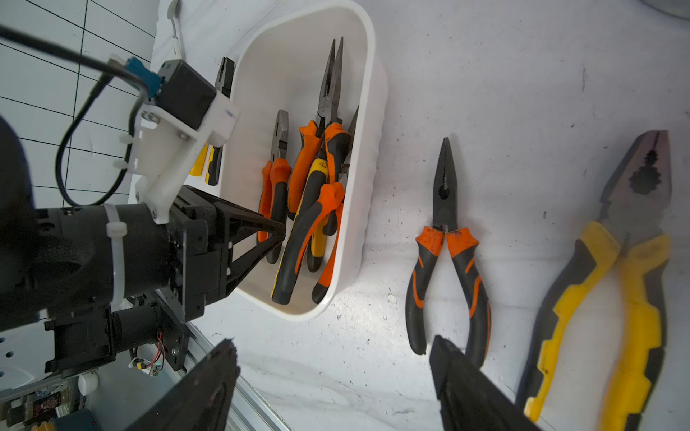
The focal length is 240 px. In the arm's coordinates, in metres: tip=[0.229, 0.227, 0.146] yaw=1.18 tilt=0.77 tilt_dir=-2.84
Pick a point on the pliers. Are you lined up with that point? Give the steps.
Pliers: at (607, 235)
Where the gripper would land, going straight down: (411, 298)
Offset right in the picture ≈ 0.112 m
Offset up in the picture ≈ 0.046 m
Picture right, in the arm's axes = (cos(yaw), sin(yaw)) = (cos(1.18), sin(1.18)) = (0.381, 0.925)
Picture up, in the arm's axes = (-sin(yaw), cos(yaw)) = (-0.925, 0.381)
Move = offset right × picture right + offset up × picture up = 0.112 × (0.381, 0.925) + 0.046 × (-0.925, 0.381) = (0.000, 0.121) m
Target = tip + move = (0.229, 0.227) + (0.000, 0.121) = (0.229, 0.348) m
Length of the move = √(0.000² + 0.121²) = 0.121 m
Lined up (within 0.02 m)? 0.121 ≥ 0.02, so no
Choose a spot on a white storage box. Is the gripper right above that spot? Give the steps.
White storage box: at (281, 65)
Where the gripper would land, going straight down: (411, 298)
Offset right in the picture ≈ -0.129 m
Offset up in the picture ≈ 0.219 m
Picture right, in the arm's axes = (cos(yaw), sin(yaw)) = (cos(1.18), sin(1.18)) = (0.381, 0.925)
Picture up, in the arm's axes = (-sin(yaw), cos(yaw)) = (-0.925, 0.381)
Move = offset right × picture right + offset up × picture up = -0.129 × (0.381, 0.925) + 0.219 × (-0.925, 0.381) = (-0.252, -0.036) m
Target = tip + move = (0.229, 0.227) + (-0.252, -0.036) = (-0.023, 0.191) m
Length of the move = √((-0.252)² + (-0.036)²) = 0.255 m
Lined up (within 0.02 m)? 0.255 ≥ 0.02, so no
